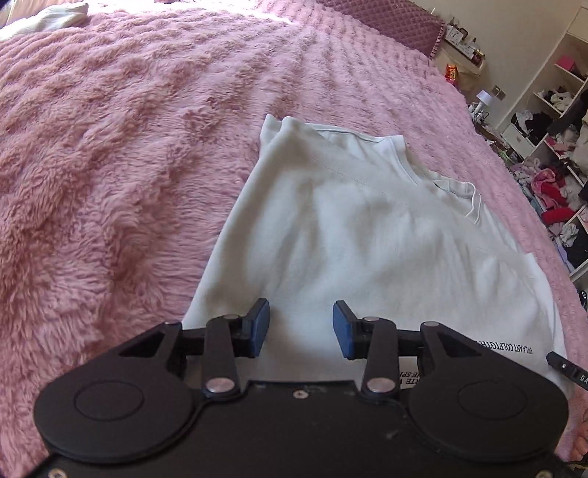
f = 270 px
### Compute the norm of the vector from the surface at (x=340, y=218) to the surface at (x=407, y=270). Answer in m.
0.064 metres

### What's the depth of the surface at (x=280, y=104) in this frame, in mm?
298 millimetres

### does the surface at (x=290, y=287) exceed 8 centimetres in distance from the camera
yes

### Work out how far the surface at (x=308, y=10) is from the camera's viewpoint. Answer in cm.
102.0 centimetres

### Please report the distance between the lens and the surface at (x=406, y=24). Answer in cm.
128.8 centimetres

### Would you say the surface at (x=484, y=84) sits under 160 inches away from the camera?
yes

